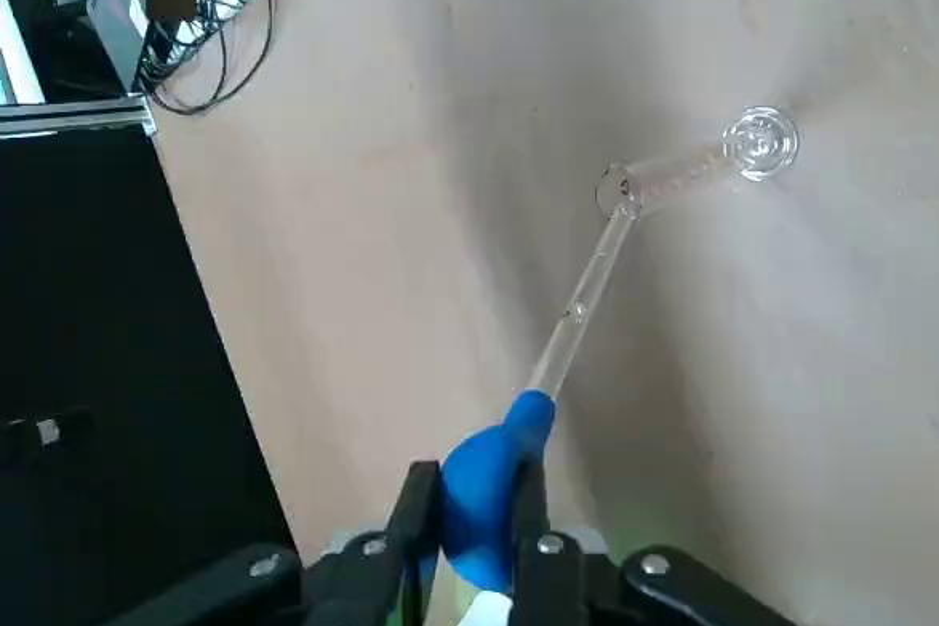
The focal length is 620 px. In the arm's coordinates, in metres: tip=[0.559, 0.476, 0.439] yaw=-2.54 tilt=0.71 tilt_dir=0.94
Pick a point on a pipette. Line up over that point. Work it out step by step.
Pipette: at (579, 306)
Where the gripper would land: (859, 198)
Gap right in the image ~ -0.032 m
Gap up in the image ~ 0.012 m (measured in the arm's xy plane; from this camera angle, the point appears below the landing spot)
Image right, in the arm's axes = (cos(yaw), sin(yaw)) = (cos(-2.54), sin(-2.54)) = (-0.824, -0.566)
Image up, in the arm's axes = (-sin(yaw), cos(yaw)) = (0.566, -0.824)
Move = gap right * image right + gap up * image up = -0.032 * (-0.824, -0.566) + 0.012 * (0.566, -0.824) = (0.033, 0.008) m
Goal = tip + move = (0.559, 0.476) + (0.033, 0.008) = (0.592, 0.484) m
Distance to move = sqrt(0.033**2 + 0.008**2) = 0.034 m
Lined up before the move (within 0.02 m)? 0.034 >= 0.02, so no
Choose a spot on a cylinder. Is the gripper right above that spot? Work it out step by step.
Cylinder: at (687, 172)
Where the gripper would land: (859, 198)
Gap right in the image ~ -0.077 m
Gap up in the image ~ 0.032 m
Image right, in the arm's axes = (cos(yaw), sin(yaw)) = (cos(-2.54), sin(-2.54)) = (-0.824, -0.566)
Image up, in the arm's axes = (-sin(yaw), cos(yaw)) = (0.566, -0.824)
Move = gap right * image right + gap up * image up = -0.077 * (-0.824, -0.566) + 0.032 * (0.566, -0.824) = (0.082, 0.017) m
Goal = tip + move = (0.559, 0.476) + (0.082, 0.017) = (0.641, 0.493) m
Distance to move = sqrt(0.082**2 + 0.017**2) = 0.084 m
Lined up (within 0.02 m)? 0.084 >= 0.02, so no
